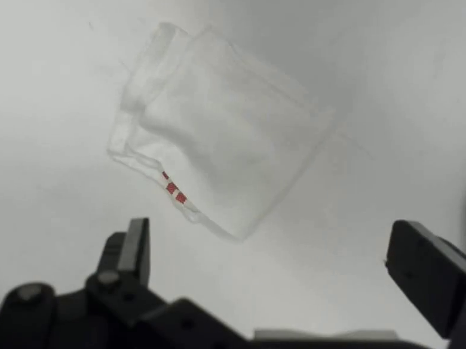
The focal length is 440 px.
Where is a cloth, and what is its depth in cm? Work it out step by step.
Pixel: (239, 130)
Opposite edges: (130, 75), (293, 184)
Span in the image = sqrt((293 - 130)^2 + (184 - 75)^2) = 196 px
Physical span: about 18.8 cm
Distance = focal length * physical span / span in the image = 440 * 18.8 / 196 = 42.2 cm
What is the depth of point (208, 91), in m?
0.41
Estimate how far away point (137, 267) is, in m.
0.12
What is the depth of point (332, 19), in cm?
36.9
